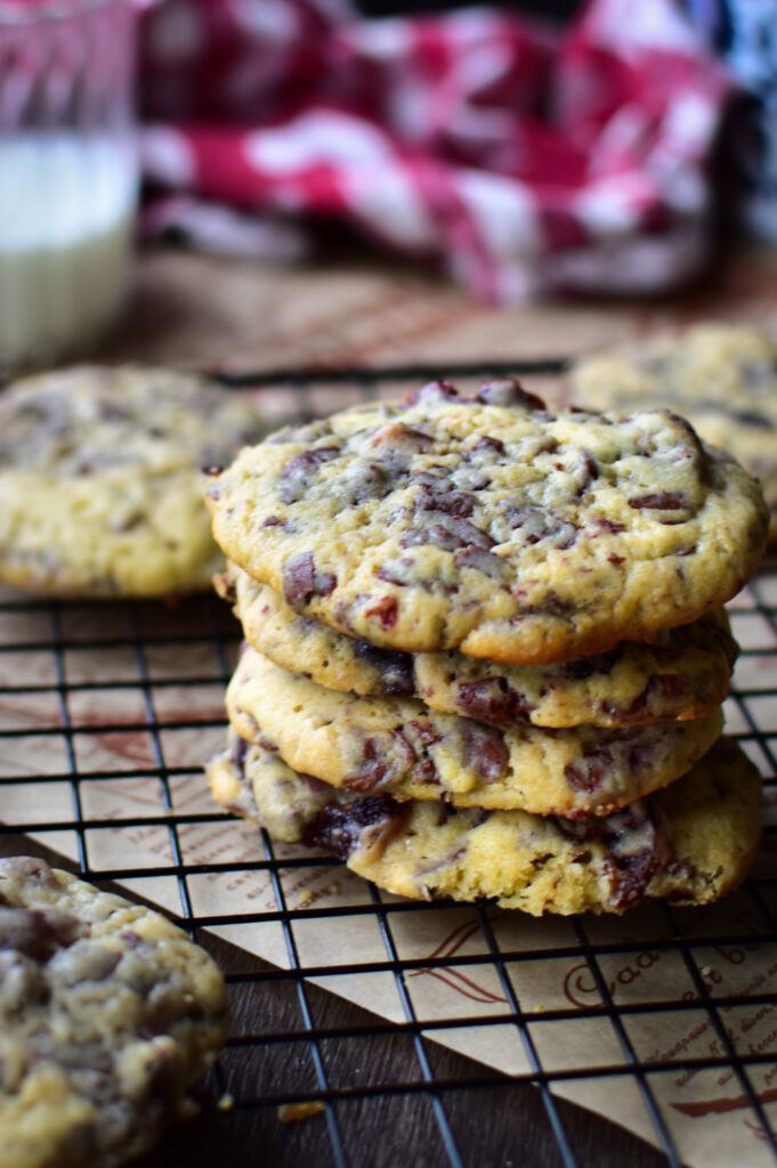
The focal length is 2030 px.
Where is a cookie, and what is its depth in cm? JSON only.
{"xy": [491, 526], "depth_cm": 32.2}
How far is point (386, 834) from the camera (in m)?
0.334
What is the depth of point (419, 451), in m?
0.341
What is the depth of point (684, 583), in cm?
31.5
